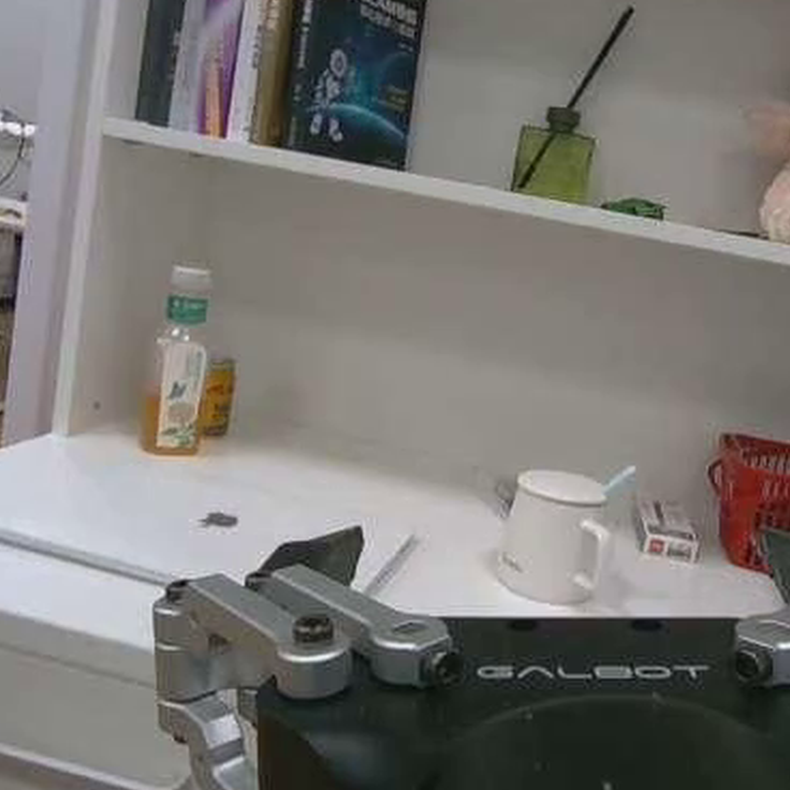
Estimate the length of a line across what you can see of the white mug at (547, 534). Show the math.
Real span ≈ 8.9 cm
Edge pixels: (508, 524), (605, 549)
Span in the image = sqrt((605 - 508)^2 + (549 - 524)^2) = 100 px
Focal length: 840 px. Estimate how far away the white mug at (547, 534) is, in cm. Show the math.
Depth = focal length * real span / span in the image = 840 * 8.9 / 100 = 74.8 cm
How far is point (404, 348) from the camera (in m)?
1.087
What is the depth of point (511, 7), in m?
1.014
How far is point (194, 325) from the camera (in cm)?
89.9
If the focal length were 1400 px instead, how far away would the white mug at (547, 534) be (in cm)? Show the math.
Depth = focal length * real span / span in the image = 1400 * 8.9 / 100 = 124.6 cm
